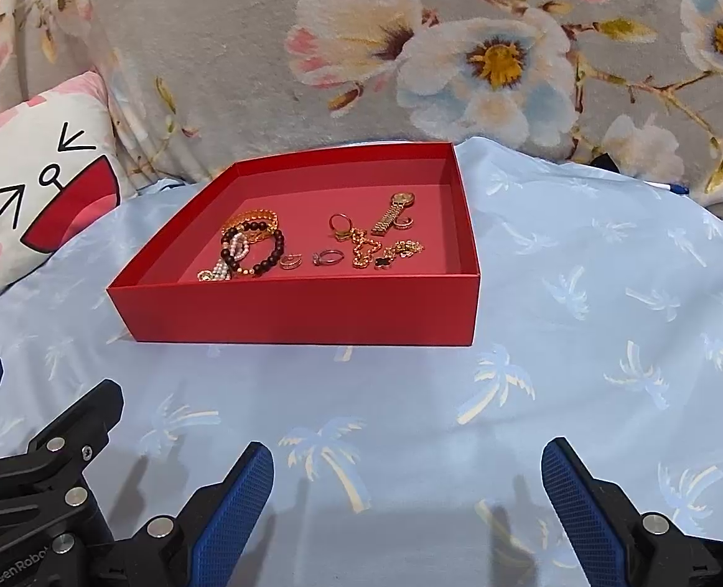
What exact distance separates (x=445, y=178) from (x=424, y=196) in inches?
1.48

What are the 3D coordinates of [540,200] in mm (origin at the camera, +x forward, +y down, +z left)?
(342, -96, -171)

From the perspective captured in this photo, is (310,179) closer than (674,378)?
No

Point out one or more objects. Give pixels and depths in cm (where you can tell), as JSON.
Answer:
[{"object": "dark bead bracelet", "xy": [263, 249]}, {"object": "gold chain", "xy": [364, 249]}, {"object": "gold watch", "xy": [394, 211], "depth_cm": 34.6}]

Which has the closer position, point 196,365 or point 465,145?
point 196,365

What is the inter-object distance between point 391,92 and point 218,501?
489 millimetres

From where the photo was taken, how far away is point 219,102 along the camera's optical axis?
49.7 cm

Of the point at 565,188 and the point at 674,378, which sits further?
the point at 565,188

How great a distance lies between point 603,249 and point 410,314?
0.644 ft

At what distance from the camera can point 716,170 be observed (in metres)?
0.337

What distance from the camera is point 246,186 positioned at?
42.4 cm

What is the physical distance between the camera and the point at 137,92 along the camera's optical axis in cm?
50.1

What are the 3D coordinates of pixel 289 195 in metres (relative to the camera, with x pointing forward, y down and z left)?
(0.420, -0.111, 0.082)

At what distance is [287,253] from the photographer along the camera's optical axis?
32.0 cm

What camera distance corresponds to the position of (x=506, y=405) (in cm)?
17.5

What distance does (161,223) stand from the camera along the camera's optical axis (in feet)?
1.405

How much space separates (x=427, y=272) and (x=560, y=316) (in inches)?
3.86

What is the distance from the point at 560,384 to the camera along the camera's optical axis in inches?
7.10
